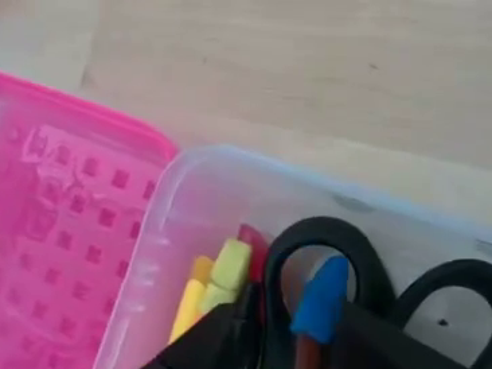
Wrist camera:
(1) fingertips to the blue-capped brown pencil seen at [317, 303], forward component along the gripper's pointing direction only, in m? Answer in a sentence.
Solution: The along-axis distance from the fingertips to the blue-capped brown pencil seen at [317, 303] works out to 0.006 m.
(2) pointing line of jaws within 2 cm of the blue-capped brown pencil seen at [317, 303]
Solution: Yes.
